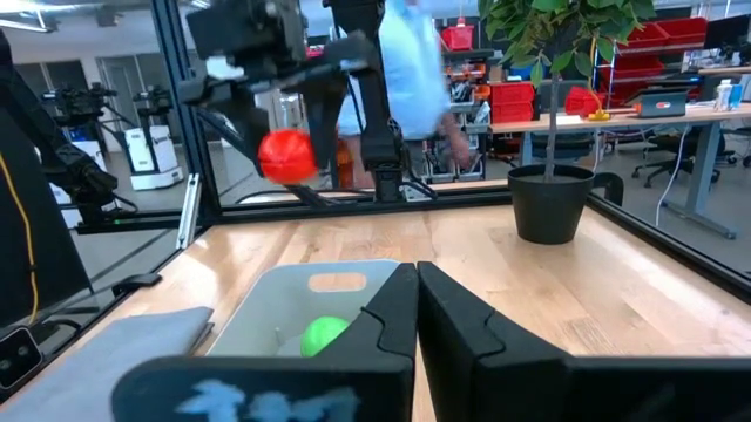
If a scanner read this picture from top to bottom, which of the green ball at (x=326, y=327) or the red ball at (x=285, y=151) would get scanned first?
Answer:
the red ball
A caption banner slides in from one edge of the photo. From which edge, bottom or top, must it come to cover the red ball at (x=285, y=151) before the green ball at (x=326, y=327)?
Answer:
top
